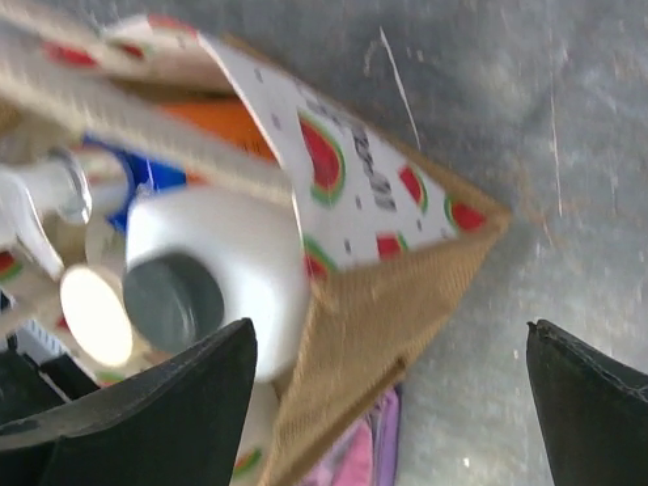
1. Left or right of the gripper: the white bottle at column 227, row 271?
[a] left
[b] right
[a]
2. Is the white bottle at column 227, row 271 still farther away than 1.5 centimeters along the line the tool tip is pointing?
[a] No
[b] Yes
[b]
